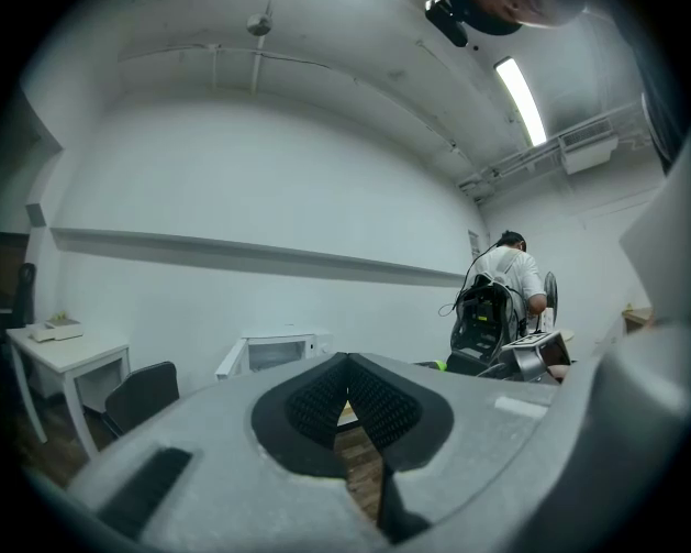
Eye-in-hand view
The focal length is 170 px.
Q: How far into the scene is the spot at (259, 172), counting from the camera? Roughly is fine. Answer in a sentence.
A: In camera coordinates, the spot at (259, 172) has a depth of 971 mm.
Q: What's the distance between the spot at (259, 172) and the spot at (454, 272)? Roughly is fine. Answer in a sentence.
A: The estimated distance from the spot at (454, 272) to the spot at (259, 172) is 2232 mm.
Q: Identify the one closer to the camera: the spot at (454, 272) or the spot at (310, 254). Answer in a sentence.
A: Of the spot at (454, 272) and the spot at (310, 254), nearest the camera position is the spot at (310, 254).
Q: Compute the depth of the spot at (271, 137) in camera coordinates. Roughly is fine. Answer in a sentence.
A: From the lens, the spot at (271, 137) is about 1031 mm away.
